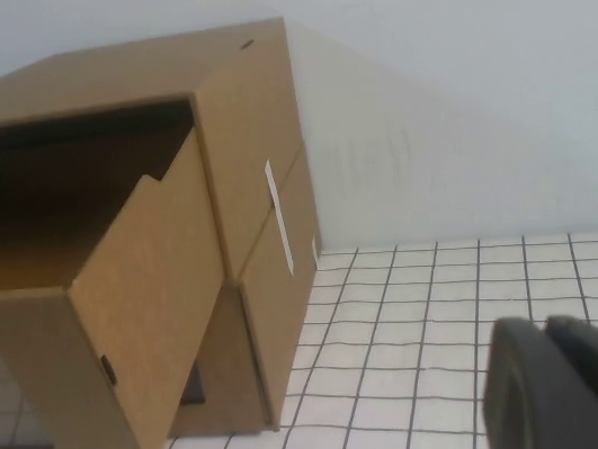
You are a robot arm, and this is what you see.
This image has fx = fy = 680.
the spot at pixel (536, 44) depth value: 0.672 m.
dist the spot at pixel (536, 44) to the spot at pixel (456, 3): 0.087 m.
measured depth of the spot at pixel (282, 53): 0.685 m.
